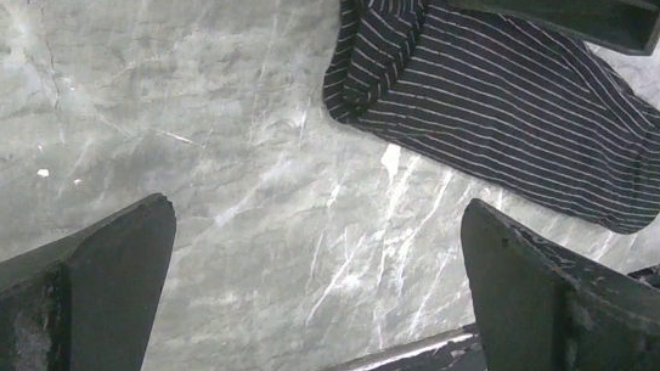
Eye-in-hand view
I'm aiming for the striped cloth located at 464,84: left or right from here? right
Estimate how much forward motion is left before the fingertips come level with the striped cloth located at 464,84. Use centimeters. 9.7 centimetres
